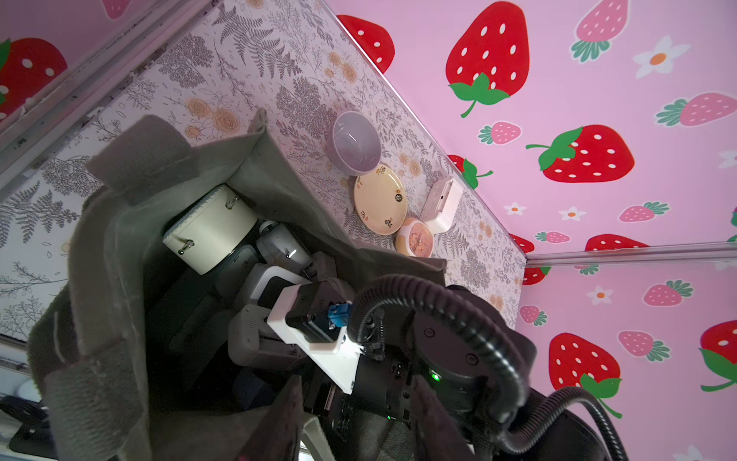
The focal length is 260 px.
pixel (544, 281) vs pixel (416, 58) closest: pixel (416, 58)
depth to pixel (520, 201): 80.3 centimeters
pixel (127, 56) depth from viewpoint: 36.3 centimeters
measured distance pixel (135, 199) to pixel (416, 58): 61.1 centimeters
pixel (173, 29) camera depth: 39.6 centimeters
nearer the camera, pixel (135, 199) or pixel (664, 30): pixel (135, 199)
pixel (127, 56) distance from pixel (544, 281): 119.8 centimeters
